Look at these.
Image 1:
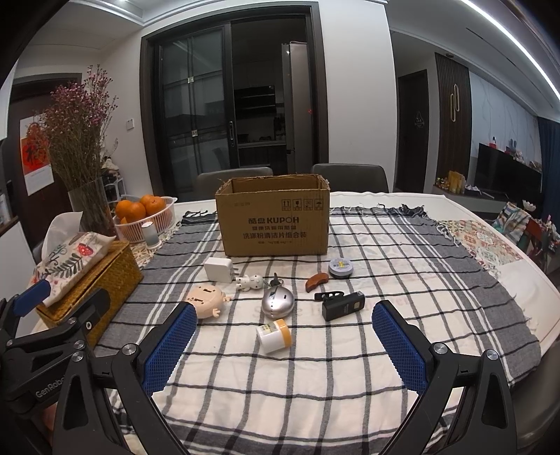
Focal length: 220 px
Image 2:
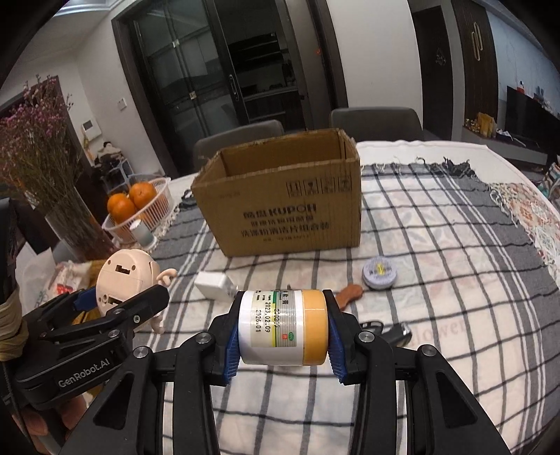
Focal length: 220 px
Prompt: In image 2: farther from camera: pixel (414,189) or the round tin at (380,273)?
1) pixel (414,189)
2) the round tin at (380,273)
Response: 1

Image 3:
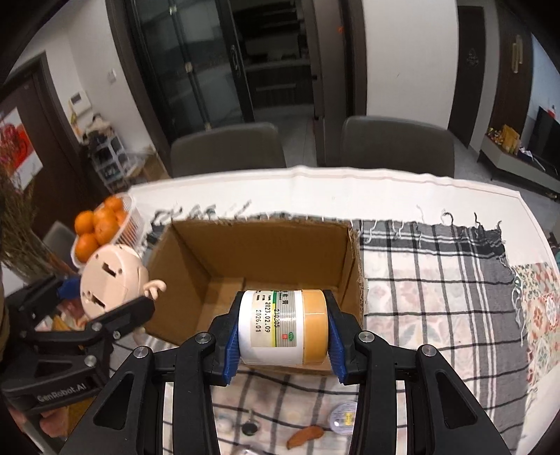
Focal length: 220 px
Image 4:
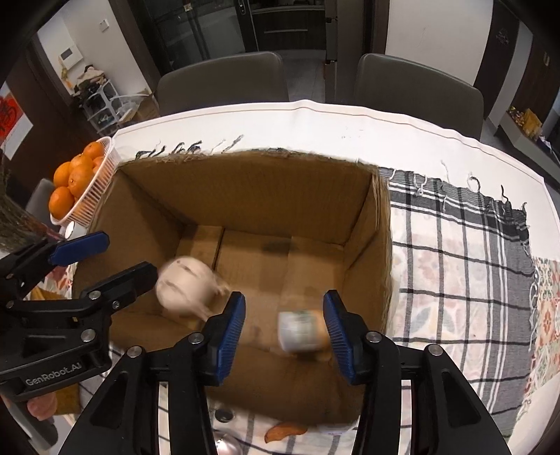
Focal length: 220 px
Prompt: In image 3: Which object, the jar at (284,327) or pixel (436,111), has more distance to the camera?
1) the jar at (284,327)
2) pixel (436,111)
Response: 2

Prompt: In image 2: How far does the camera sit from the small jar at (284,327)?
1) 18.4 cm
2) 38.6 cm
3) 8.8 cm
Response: 3

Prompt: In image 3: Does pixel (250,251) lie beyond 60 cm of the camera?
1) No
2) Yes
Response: 1

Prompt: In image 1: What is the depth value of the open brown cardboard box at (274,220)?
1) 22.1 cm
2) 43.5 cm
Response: 2

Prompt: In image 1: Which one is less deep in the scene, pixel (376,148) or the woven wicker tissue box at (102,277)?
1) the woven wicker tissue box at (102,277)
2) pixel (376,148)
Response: 1

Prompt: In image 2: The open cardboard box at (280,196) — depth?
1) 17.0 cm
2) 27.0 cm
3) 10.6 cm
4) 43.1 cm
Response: 2

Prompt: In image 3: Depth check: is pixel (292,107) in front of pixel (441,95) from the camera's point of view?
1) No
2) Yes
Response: 1

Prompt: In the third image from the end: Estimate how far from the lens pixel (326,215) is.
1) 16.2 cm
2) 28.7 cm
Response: 2

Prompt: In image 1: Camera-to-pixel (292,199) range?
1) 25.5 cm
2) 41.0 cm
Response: 2

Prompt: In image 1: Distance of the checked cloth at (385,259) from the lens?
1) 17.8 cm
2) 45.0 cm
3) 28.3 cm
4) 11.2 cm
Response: 2

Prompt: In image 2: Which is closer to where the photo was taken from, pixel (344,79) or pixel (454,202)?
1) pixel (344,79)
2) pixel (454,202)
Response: 2

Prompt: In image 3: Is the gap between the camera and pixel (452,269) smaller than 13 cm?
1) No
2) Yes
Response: 1

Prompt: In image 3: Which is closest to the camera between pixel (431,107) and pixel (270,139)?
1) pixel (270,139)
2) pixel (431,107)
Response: 1

